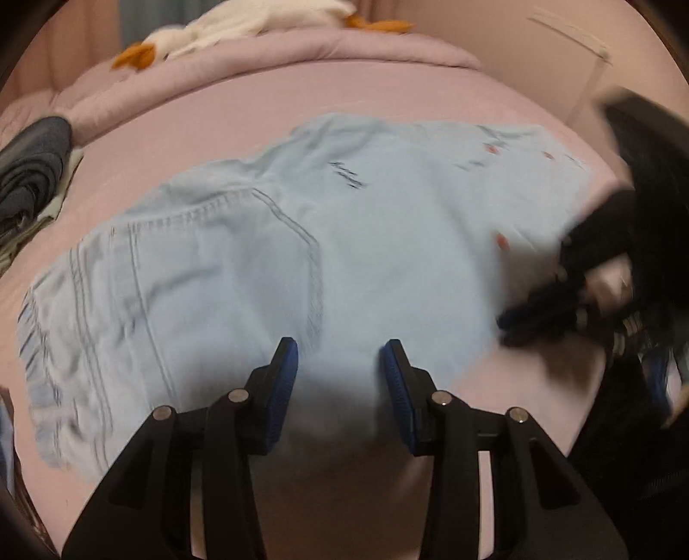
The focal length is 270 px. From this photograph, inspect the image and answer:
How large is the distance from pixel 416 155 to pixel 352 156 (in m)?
0.062

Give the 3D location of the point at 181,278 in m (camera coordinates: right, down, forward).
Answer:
(-0.085, -0.001, 0.118)

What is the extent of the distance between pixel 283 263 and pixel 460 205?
0.134 meters

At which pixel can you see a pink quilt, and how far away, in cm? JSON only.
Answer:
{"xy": [258, 64], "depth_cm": 35.5}

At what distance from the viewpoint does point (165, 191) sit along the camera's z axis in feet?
0.454

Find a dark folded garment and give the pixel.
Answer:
(30,173)

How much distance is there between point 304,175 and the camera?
0.169 metres

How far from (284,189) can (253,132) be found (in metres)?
0.126

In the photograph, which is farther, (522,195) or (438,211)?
(522,195)

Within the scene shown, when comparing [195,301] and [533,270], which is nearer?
[195,301]

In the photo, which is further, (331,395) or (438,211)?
(438,211)

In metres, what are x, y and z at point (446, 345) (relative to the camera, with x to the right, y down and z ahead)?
(0.049, 0.031, 0.117)

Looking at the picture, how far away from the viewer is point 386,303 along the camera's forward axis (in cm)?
12.6

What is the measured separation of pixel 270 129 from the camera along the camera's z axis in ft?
0.754

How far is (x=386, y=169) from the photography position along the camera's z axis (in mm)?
189

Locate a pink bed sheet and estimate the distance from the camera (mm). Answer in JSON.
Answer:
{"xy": [430, 95], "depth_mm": 351}

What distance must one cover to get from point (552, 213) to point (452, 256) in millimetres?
155

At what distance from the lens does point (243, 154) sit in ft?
0.654

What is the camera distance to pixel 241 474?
44 millimetres

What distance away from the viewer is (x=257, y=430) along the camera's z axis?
0.062 m
